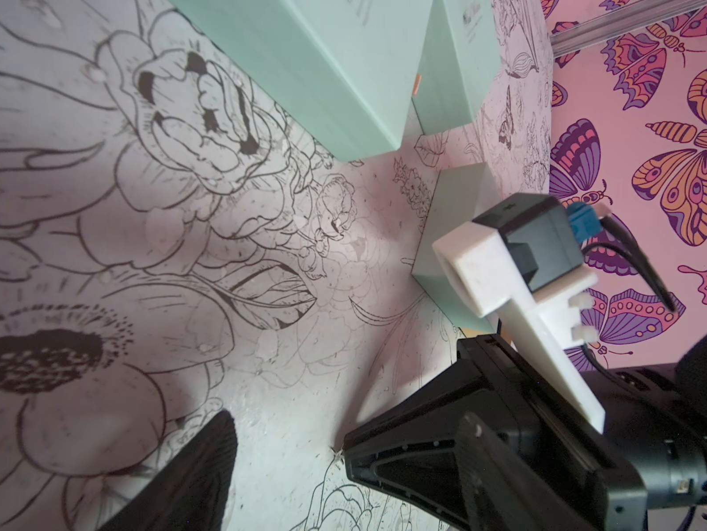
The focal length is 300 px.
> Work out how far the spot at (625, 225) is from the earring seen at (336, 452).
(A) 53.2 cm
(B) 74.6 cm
B
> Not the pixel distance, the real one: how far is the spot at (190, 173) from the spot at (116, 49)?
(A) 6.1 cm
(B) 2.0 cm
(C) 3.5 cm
C
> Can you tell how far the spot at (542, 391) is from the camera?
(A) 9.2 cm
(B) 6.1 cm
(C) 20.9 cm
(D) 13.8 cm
D
